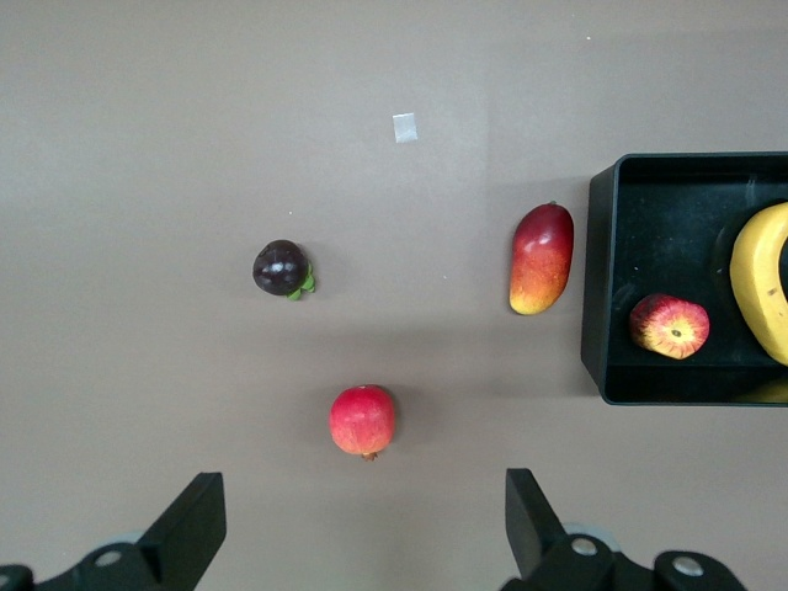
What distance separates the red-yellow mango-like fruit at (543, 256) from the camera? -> From the lens, the red-yellow mango-like fruit at (543, 256) is about 19.4 in away.
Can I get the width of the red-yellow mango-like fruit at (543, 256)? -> To grasp the red-yellow mango-like fruit at (543, 256), the gripper must open about 2.4 in.
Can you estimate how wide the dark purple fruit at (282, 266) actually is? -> Edge to edge, the dark purple fruit at (282, 266) spans 2.3 in.
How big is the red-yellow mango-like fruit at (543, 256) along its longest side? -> The length of the red-yellow mango-like fruit at (543, 256) is about 4.5 in.
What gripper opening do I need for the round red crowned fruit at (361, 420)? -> Width-wise, the round red crowned fruit at (361, 420) comes in at 3.0 in.
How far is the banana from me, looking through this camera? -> From where the picture was taken, the banana is about 19.3 in away.
